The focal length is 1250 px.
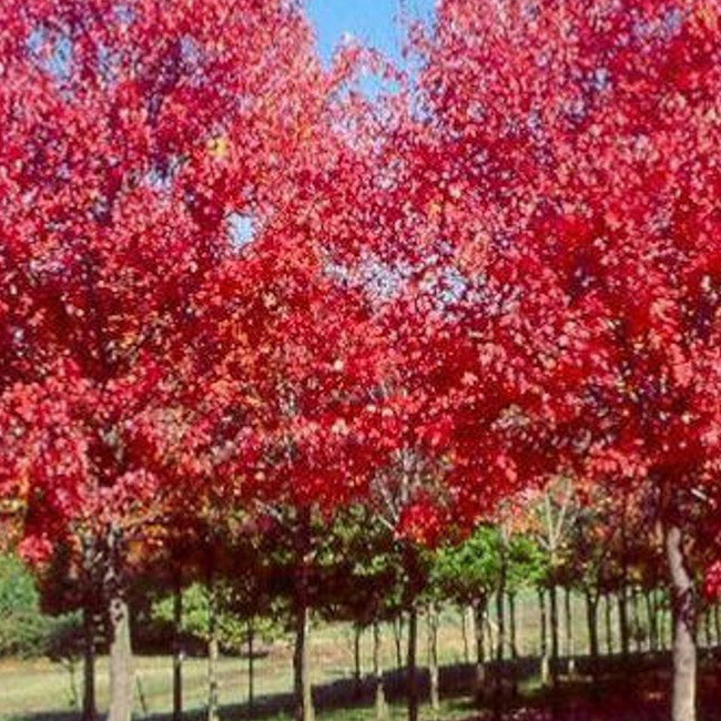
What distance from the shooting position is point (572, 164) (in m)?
13.9

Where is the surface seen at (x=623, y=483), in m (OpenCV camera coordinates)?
(3.20, 1.48, 15.36)

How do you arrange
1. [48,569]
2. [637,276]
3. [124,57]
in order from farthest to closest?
1. [48,569]
2. [124,57]
3. [637,276]

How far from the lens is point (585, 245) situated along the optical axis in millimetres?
13632

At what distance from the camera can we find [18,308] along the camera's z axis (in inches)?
606

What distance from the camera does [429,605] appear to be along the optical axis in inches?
1878

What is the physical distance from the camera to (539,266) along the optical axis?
1371 cm

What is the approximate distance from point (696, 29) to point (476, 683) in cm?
3943

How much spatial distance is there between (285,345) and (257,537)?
73.3 feet

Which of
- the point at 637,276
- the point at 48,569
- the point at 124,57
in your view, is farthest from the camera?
the point at 48,569

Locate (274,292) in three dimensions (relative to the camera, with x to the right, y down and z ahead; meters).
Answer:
(-1.12, -0.89, 16.27)

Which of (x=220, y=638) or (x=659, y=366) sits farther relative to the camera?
(x=220, y=638)

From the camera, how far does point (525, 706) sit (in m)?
42.6

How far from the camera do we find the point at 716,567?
1440cm

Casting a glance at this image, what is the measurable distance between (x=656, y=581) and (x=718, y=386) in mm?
34294

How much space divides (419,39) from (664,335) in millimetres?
4890

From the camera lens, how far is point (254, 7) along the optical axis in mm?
16785

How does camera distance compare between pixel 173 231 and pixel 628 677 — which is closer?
pixel 173 231

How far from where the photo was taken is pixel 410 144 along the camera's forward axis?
1527cm

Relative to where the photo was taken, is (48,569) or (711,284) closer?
(711,284)

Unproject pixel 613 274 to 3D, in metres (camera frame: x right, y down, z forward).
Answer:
(2.71, -0.92, 13.40)

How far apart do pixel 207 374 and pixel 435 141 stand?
4.19m

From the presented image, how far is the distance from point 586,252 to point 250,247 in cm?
434
